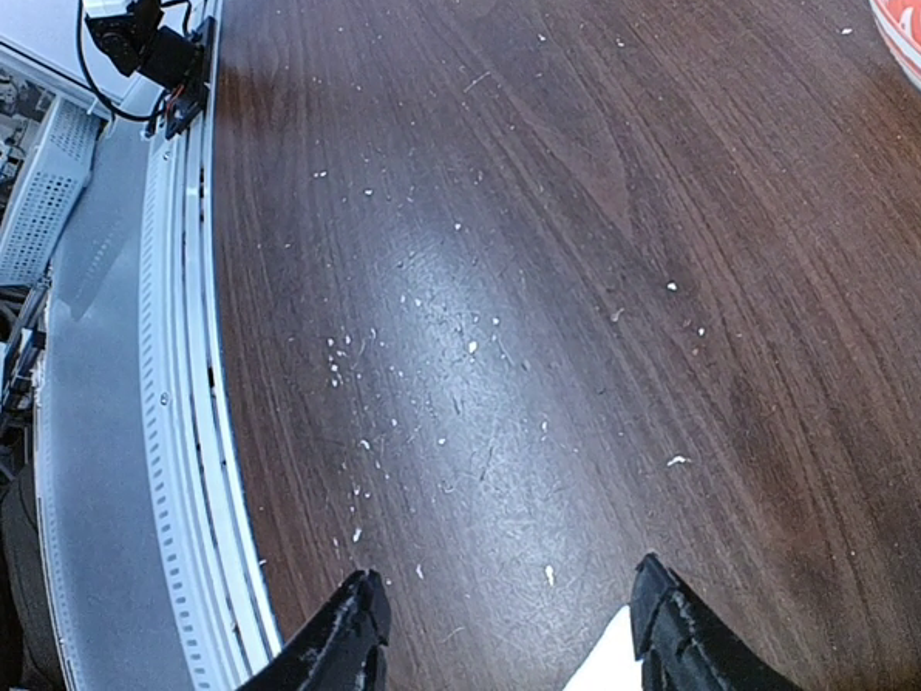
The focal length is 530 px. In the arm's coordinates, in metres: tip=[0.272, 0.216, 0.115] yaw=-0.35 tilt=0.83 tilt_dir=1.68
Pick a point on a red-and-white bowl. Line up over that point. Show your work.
Red-and-white bowl: at (912, 10)
Spot straight below the gripper: (631, 537)
Error right in the picture ≈ 0.157 m
Error up in the picture ≈ 0.188 m
Picture right, in the arm's axes = (cos(yaw), sin(yaw)) = (cos(-0.35), sin(-0.35)) = (0.939, -0.343)
Picture up, in the arm's axes = (-sin(yaw), cos(yaw)) = (0.343, 0.939)
Move = error right · picture right + error up · picture up = 0.157 · (0.939, -0.343) + 0.188 · (0.343, 0.939) = (0.212, 0.123) m
New position = tip + move = (0.272, 0.216) + (0.212, 0.123) = (0.484, 0.339) m
Length of the move = √(0.212² + 0.123²) = 0.245 m
Already lined up (within 0.02 m)? 0.245 ≥ 0.02, so no
